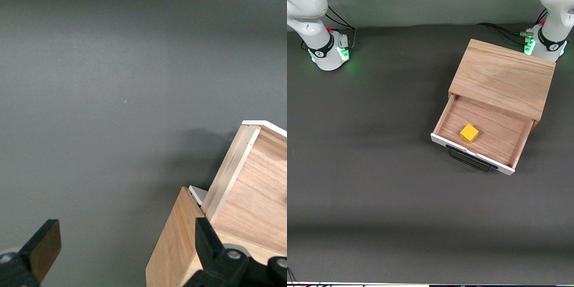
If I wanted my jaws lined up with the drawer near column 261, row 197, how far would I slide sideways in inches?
Right: 10.1 inches.

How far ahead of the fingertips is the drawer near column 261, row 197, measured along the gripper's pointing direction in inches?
12.3 inches.

